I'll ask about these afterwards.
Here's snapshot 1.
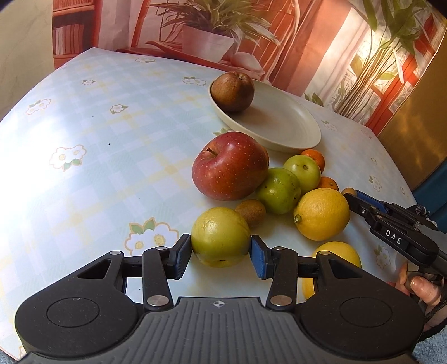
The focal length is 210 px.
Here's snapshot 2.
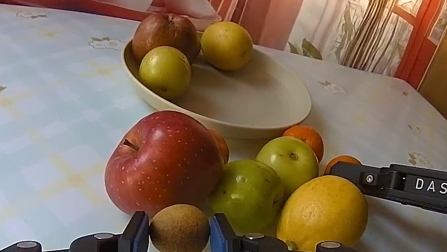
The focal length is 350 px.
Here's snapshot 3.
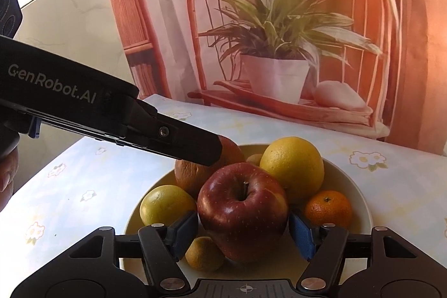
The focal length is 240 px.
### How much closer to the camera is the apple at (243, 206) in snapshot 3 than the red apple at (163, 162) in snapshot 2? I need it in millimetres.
60 millimetres

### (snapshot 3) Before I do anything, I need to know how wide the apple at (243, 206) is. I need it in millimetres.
48 millimetres

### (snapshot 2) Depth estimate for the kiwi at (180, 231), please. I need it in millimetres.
143 millimetres

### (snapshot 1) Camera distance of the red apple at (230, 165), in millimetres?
165 millimetres

